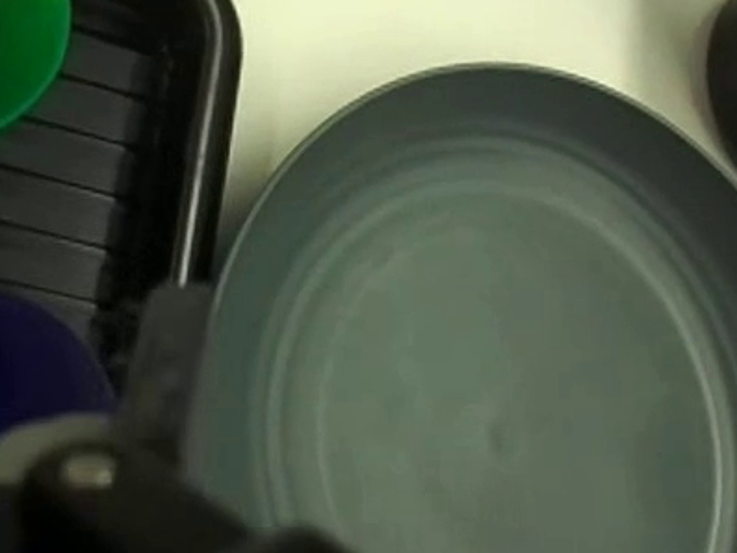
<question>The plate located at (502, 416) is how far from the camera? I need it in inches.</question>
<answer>It's 18.7 inches away.</answer>
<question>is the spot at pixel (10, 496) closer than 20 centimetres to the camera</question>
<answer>yes</answer>
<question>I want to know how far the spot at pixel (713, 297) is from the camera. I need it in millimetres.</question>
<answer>516 millimetres or so.</answer>
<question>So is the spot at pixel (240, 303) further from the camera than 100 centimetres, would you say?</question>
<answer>no</answer>
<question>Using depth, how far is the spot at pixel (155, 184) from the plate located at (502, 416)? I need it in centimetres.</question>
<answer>approx 14.4 centimetres</answer>
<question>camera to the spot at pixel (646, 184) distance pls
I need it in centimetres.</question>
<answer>Approximately 50.5 centimetres.</answer>
